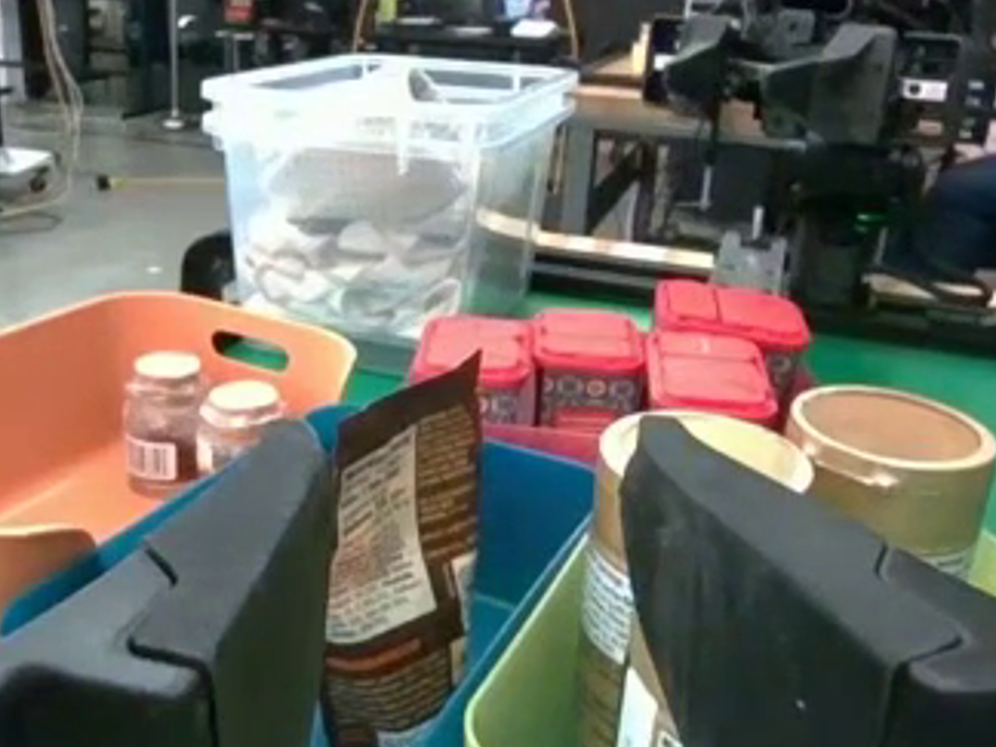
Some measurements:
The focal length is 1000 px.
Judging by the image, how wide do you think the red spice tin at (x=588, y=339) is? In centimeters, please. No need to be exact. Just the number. 4
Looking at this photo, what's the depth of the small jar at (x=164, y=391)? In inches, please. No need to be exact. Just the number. 17
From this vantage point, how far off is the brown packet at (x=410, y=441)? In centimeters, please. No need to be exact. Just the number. 26
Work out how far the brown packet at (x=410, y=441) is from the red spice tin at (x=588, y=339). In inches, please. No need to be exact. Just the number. 8
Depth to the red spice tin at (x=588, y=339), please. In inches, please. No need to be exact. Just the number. 18
